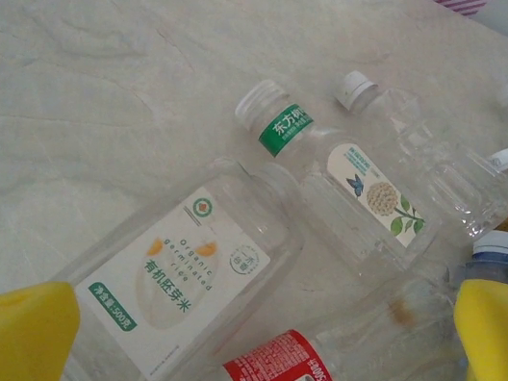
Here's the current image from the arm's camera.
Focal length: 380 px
How far in the gripper's pointing direction does the white-labelled bottle at <182, 273> lie beyond the fingertips? Tell me briefly. Something like 0.087 m.
What's the sideways correction so the jaws line up with the white-labelled bottle at <182, 273>? Tell me briefly. 0.044 m left.
